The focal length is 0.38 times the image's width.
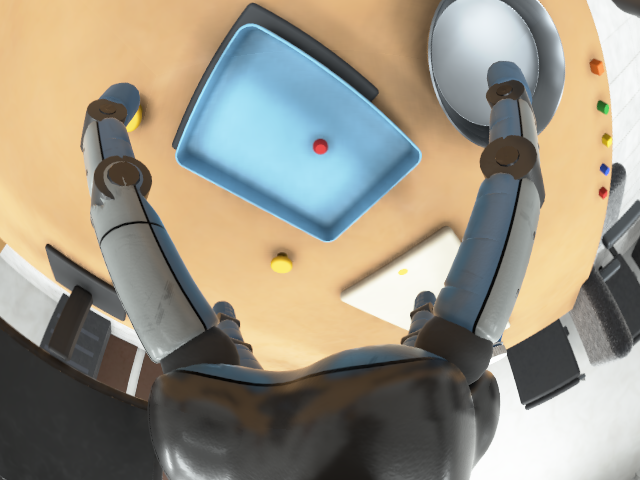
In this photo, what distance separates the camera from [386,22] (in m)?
0.121

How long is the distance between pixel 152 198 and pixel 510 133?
29.4cm

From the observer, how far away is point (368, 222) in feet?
0.841

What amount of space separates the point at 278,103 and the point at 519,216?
0.556ft

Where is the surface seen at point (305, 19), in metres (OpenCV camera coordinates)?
(-0.010, -0.155, 0.121)

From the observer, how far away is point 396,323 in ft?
1.302

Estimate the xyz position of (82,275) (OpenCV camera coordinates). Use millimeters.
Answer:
(-451, 67, 300)

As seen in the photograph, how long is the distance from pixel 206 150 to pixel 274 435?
0.206 m

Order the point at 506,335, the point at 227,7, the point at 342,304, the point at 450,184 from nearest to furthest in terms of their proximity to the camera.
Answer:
the point at 227,7 → the point at 450,184 → the point at 342,304 → the point at 506,335

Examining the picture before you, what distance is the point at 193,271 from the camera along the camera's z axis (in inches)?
12.16

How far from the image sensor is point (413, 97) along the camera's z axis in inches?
6.41

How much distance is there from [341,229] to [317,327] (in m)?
0.272

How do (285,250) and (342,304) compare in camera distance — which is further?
(342,304)

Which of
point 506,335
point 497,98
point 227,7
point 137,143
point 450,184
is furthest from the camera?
point 506,335

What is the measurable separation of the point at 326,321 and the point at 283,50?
397 mm

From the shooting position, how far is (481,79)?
5.50 inches

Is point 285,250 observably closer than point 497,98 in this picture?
No

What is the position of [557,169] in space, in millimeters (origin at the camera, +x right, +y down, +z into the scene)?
(306, -91, 196)

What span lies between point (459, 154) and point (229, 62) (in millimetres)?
213

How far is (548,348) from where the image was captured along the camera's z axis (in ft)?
5.489

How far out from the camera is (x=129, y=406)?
280 millimetres

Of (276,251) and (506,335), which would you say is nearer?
(276,251)

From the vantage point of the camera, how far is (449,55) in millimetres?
130
